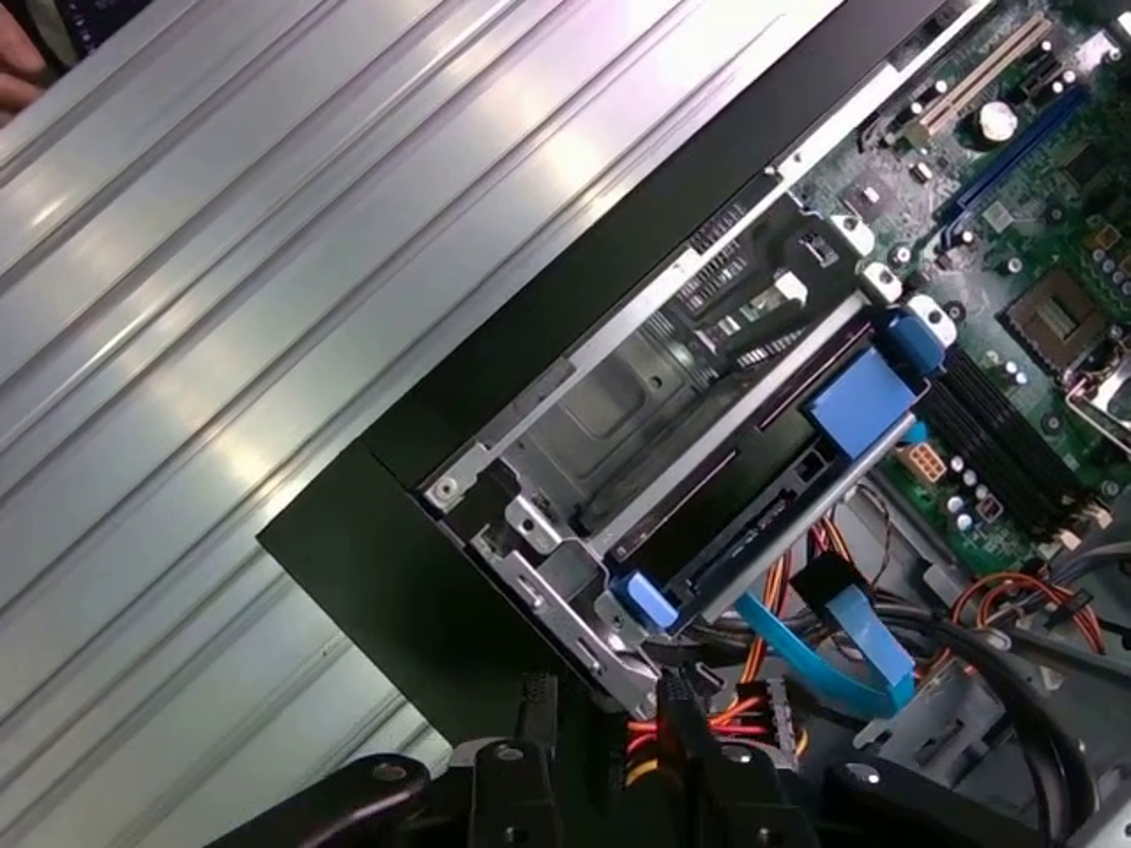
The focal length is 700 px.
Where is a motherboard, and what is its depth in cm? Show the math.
Location: (986, 177)
Opposite edges: (964, 41), (964, 562)
Apparent size = 562 − 41 = 521 px
Physical size ≈ 26.2 cm
Depth = focal length × physical size ÷ apparent size = 700 × 26.2 ÷ 521 = 35.2 cm
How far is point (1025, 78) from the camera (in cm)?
34.8
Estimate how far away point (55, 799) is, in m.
0.33
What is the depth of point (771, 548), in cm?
20.4
